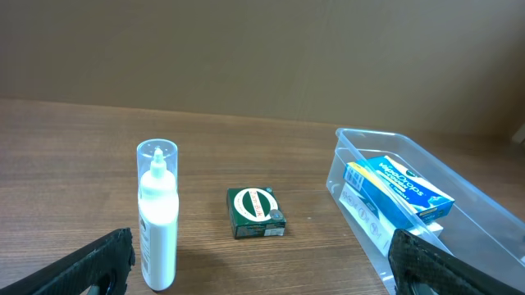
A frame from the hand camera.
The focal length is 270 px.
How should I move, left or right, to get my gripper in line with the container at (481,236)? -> right
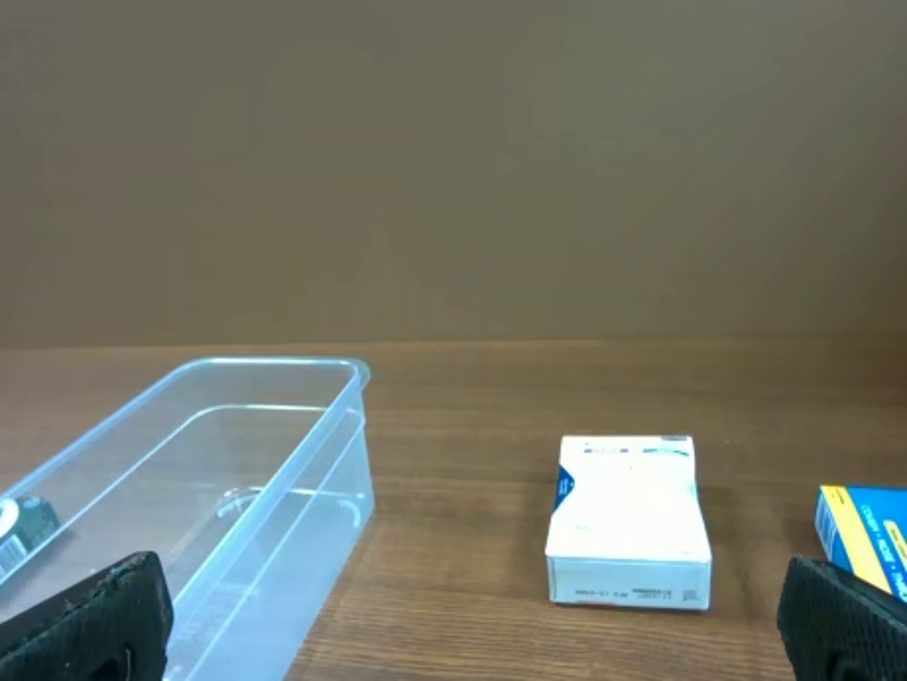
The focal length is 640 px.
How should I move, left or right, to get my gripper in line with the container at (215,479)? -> left
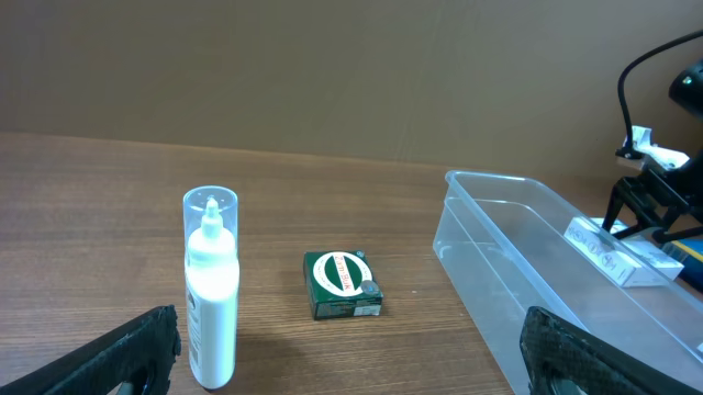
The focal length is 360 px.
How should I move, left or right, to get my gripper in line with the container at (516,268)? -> right
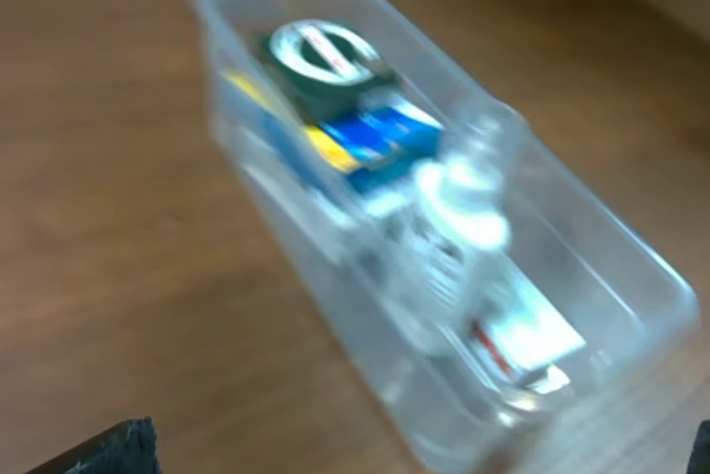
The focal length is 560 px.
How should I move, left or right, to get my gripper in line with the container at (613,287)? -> right
